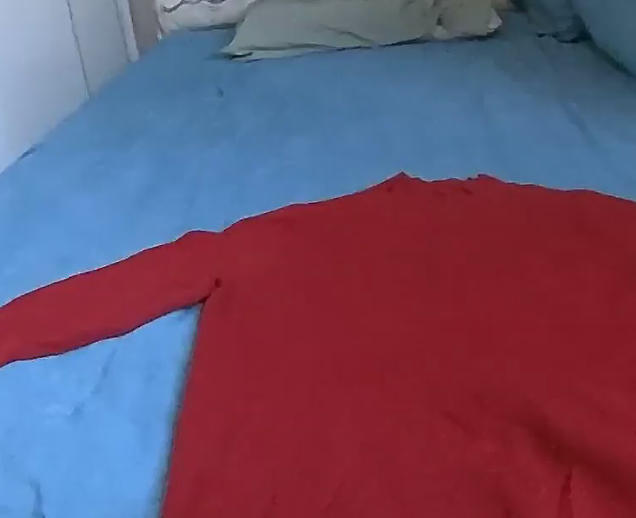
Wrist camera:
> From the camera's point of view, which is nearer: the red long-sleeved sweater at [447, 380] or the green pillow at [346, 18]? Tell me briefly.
The red long-sleeved sweater, I think.
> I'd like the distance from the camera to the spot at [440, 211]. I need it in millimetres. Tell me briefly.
About 665 millimetres.
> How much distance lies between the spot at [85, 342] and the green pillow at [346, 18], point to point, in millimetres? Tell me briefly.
1199 millimetres or so.
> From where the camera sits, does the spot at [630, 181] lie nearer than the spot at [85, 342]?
nope
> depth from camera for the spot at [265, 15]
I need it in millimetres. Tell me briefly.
Depth: 1556 millimetres.
